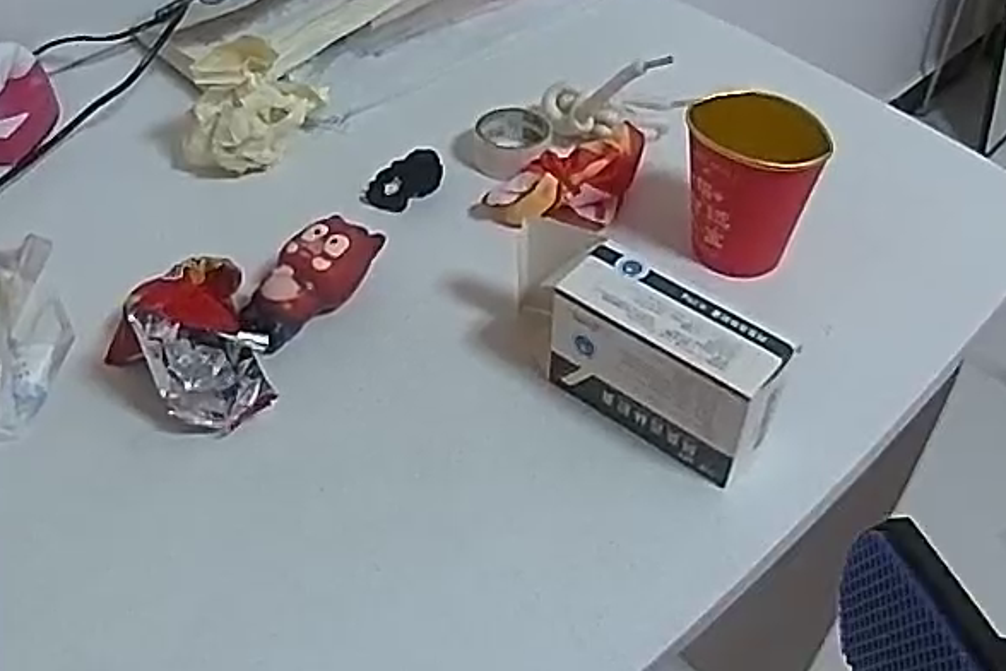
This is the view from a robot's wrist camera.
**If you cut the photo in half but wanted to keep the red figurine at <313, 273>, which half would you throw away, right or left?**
right

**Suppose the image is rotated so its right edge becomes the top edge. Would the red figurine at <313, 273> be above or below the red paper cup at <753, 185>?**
below

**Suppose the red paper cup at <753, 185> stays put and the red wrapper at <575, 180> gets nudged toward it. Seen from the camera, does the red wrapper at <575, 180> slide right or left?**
right

